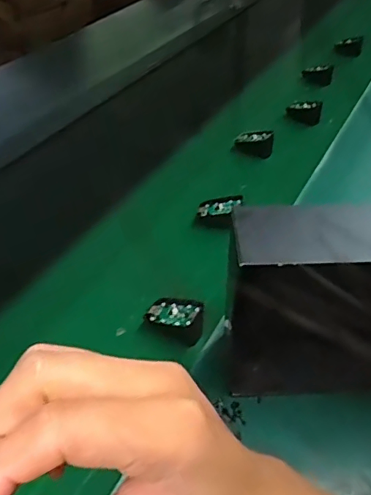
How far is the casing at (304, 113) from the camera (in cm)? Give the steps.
Edge pixels: (285, 113), (321, 113)
True size ≈ 7.1 cm
Apparent size = 321 - 285 = 36 px
Focal length ≈ 530 px
Distance = focal length * true size / apparent size = 530 * 7.1 / 36 = 104.5 cm
